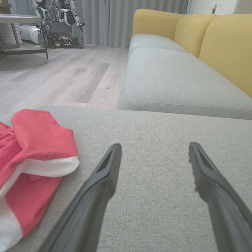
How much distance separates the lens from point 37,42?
9.727ft

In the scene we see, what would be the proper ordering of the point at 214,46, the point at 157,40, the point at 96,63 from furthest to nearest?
the point at 96,63 → the point at 157,40 → the point at 214,46

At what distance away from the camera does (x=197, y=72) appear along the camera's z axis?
816 millimetres

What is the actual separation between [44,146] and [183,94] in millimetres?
507

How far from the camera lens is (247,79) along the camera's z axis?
0.753m

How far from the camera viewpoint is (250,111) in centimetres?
57.1

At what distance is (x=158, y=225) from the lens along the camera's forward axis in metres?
0.184

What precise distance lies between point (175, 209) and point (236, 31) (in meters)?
1.102

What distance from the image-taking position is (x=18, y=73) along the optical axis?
1.773 metres

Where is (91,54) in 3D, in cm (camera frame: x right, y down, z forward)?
(-52.1, -110.1, 277.1)

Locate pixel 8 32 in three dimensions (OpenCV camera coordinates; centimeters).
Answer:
(-168.8, -135.6, 273.8)

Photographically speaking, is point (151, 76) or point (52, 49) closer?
point (151, 76)

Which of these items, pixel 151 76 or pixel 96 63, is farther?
pixel 96 63

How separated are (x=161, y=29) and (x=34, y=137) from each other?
2.783 metres

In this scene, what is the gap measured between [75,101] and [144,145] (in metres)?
1.115

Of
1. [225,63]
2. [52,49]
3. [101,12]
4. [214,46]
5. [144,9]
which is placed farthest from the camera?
[101,12]

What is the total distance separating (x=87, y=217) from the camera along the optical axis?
0.064 meters

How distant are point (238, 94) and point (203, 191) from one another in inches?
28.34

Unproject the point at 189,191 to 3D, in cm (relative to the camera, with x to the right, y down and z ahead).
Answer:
(8.5, 8.9, 21.8)

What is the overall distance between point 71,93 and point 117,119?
3.770 feet

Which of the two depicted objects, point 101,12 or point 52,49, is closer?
point 52,49

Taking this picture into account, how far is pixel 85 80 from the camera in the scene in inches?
67.58

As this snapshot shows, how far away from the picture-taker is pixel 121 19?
3304mm
